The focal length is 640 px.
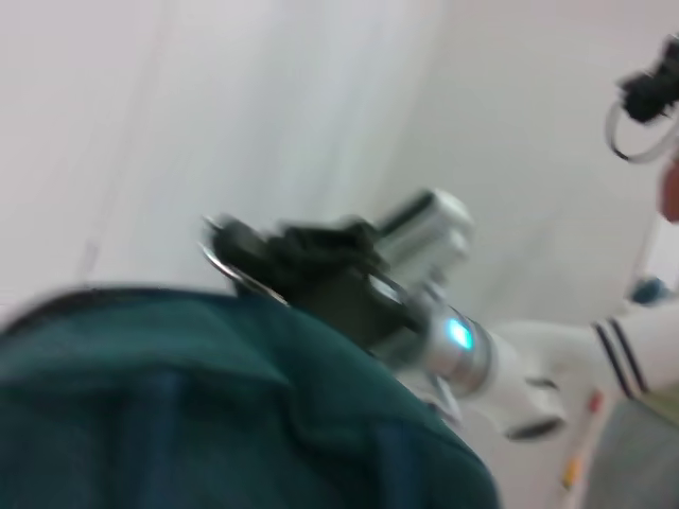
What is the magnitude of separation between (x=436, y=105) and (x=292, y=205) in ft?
2.196

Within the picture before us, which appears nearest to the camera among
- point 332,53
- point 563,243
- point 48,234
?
point 48,234

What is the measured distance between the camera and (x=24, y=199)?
54.2 cm

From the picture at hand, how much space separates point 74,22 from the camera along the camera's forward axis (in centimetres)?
52.5

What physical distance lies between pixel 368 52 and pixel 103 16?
2.415ft

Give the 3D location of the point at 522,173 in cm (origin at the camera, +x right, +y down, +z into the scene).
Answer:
(46.6, -20.7, 159.6)

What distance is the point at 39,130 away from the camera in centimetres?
53.1

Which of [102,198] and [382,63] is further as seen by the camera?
[382,63]

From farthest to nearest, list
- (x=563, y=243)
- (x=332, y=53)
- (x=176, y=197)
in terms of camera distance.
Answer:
(x=563, y=243), (x=332, y=53), (x=176, y=197)

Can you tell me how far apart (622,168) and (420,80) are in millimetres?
531

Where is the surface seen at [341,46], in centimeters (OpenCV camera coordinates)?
(1.3, -35.1, 107.5)

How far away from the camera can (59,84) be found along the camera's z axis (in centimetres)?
53.4

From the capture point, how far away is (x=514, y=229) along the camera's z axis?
1595 mm

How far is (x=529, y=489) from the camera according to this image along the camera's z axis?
5.107 feet

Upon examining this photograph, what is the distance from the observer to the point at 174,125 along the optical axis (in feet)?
2.318

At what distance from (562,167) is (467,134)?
243 millimetres

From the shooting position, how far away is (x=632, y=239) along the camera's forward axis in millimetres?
1563

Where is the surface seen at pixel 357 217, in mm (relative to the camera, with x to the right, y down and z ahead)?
(58, -95, 1546)

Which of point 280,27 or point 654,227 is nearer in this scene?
point 280,27

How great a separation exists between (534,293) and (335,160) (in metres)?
0.647

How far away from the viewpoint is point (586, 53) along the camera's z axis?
5.178 feet

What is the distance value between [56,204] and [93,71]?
0.397ft

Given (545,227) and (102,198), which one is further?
(545,227)
